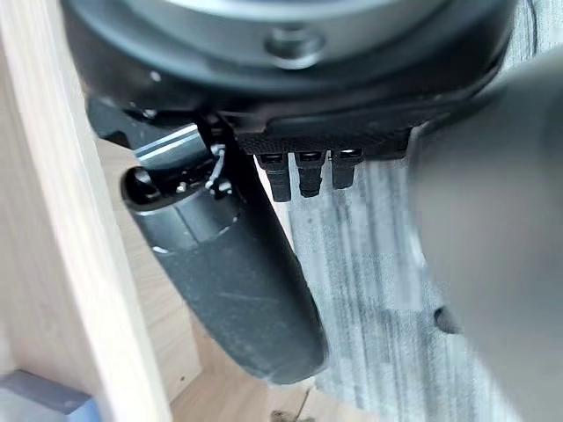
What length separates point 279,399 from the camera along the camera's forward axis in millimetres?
648

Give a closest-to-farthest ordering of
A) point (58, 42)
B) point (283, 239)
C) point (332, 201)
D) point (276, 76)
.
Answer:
point (276, 76)
point (283, 239)
point (58, 42)
point (332, 201)

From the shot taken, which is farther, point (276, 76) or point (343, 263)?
point (343, 263)

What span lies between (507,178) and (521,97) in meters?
0.025

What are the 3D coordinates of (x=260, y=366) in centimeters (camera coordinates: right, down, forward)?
(-0.5, 4.0, 7.2)

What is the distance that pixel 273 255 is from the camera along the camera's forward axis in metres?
0.065

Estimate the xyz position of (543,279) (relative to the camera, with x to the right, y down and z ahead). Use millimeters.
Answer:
(75, 17, 76)

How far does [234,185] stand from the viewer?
58 millimetres

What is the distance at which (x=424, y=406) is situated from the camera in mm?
634

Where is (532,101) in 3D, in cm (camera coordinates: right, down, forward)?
(7.3, -3.5, 7.7)

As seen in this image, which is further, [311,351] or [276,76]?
[311,351]

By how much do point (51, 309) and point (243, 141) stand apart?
15.94 inches

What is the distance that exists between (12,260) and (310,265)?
0.552m

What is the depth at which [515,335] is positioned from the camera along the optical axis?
8.5cm

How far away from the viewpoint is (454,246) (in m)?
0.098

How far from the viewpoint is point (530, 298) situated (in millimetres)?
79

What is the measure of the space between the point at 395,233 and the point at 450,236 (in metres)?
0.525

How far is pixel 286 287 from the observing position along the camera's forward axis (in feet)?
0.222

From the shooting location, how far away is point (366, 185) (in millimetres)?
589

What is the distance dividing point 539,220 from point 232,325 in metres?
0.089

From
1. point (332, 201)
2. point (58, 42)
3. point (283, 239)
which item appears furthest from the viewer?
point (332, 201)

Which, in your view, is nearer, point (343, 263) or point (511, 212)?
point (511, 212)

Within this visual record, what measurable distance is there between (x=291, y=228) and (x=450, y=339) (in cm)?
43.2
